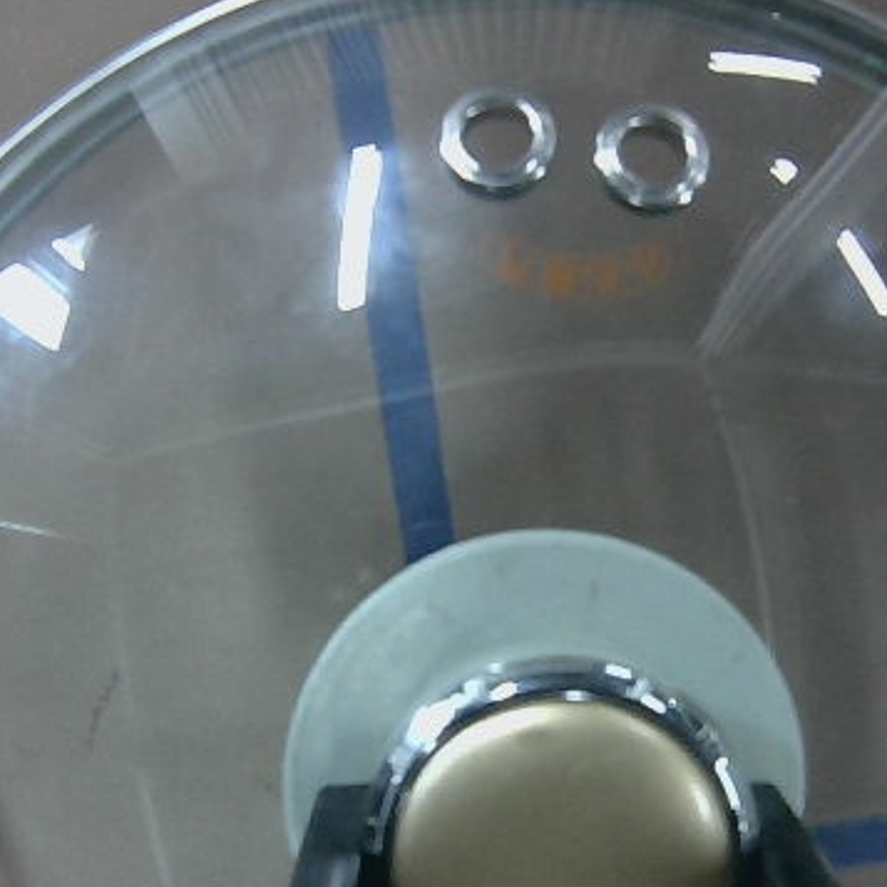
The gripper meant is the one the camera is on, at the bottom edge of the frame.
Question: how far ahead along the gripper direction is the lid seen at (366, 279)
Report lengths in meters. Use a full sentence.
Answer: The forward distance from the fingertips along the gripper's pointing direction to the lid seen at (366, 279) is 0.079 m.

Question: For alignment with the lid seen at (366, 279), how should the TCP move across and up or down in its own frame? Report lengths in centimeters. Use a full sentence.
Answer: The alignment correction needed for the lid seen at (366, 279) in the tool frame is 3.2 cm to the left and 8.0 cm up.

